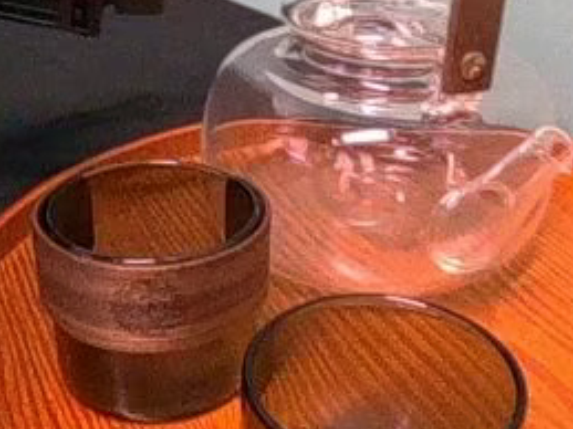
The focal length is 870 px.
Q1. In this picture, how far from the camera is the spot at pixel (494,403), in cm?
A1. 21.0

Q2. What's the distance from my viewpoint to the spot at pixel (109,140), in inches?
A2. 18.4

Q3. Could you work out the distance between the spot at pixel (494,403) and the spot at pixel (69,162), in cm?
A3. 29.3

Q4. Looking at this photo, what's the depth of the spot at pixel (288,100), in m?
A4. 0.323

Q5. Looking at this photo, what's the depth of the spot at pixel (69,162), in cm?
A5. 44.4

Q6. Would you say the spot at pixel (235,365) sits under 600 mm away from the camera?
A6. Yes

